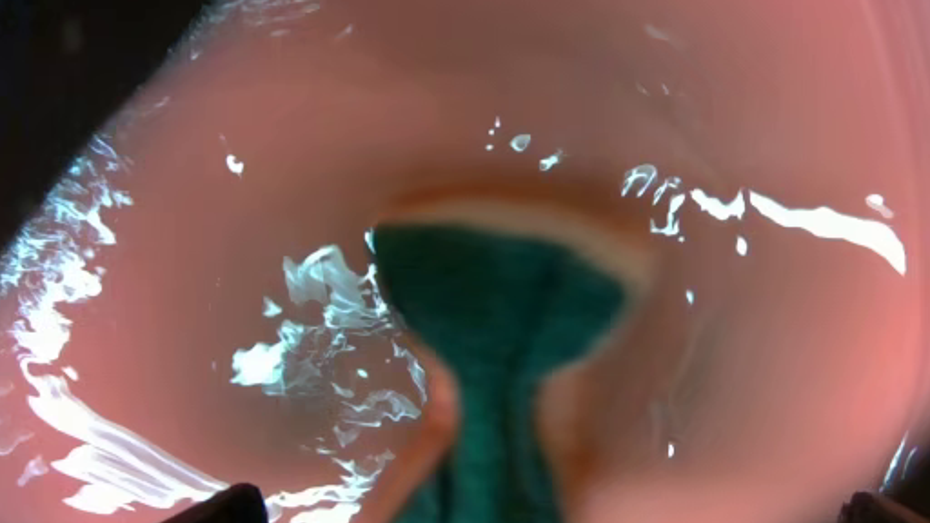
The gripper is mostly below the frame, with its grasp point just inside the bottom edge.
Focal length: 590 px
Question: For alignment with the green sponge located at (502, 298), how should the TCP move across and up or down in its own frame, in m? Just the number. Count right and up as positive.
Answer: (-0.010, 0.021)

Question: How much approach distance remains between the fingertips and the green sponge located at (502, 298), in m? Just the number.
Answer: 0.038

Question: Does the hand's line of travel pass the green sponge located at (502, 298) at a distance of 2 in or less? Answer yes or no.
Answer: Yes.

